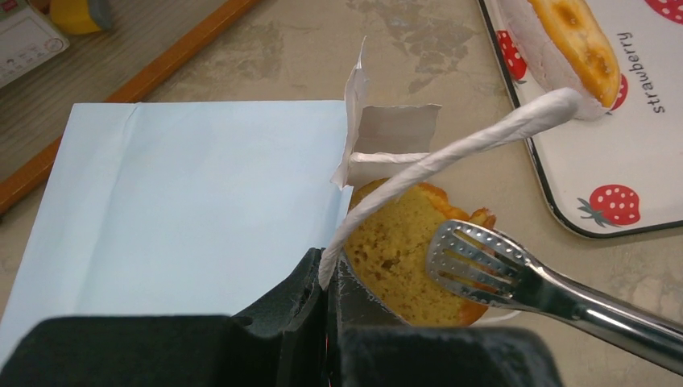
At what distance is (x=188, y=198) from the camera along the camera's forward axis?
0.745 feet

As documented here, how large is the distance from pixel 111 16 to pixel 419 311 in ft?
1.53

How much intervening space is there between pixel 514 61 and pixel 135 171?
393mm

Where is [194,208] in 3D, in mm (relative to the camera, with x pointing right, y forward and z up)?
(-99, 225, -7)

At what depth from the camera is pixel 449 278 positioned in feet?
0.69

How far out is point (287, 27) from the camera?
1.344 ft

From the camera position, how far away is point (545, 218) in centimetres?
34.3

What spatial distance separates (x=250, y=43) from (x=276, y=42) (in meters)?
0.03

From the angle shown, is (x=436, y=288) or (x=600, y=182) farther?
(x=600, y=182)

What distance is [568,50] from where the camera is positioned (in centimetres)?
34.6

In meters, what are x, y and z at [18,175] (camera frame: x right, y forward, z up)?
(-0.318, 0.333, 0.021)

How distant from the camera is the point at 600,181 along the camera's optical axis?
0.35 meters

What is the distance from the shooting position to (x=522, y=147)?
1.197 feet

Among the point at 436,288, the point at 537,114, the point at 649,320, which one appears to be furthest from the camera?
the point at 436,288

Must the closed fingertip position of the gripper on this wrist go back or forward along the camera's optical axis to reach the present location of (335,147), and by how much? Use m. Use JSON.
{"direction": "forward", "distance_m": 0.079}

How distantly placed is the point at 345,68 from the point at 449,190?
0.588ft

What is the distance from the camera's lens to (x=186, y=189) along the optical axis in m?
0.23

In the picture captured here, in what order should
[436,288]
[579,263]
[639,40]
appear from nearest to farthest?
1. [436,288]
2. [579,263]
3. [639,40]

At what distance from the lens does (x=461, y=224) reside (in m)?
0.21

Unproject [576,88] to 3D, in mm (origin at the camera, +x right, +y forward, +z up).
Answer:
(232, 346, 110)

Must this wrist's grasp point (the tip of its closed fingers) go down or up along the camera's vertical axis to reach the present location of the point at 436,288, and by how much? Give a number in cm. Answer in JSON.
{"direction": "down", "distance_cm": 3.4}

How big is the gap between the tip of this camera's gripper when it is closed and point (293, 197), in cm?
7.9

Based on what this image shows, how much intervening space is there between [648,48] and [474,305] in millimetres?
404

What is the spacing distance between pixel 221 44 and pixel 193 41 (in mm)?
35

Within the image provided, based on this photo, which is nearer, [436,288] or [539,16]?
[436,288]

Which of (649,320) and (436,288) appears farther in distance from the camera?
(436,288)

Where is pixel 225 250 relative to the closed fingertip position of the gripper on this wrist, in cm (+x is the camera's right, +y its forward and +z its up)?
(-6.7, 6.5, -0.9)
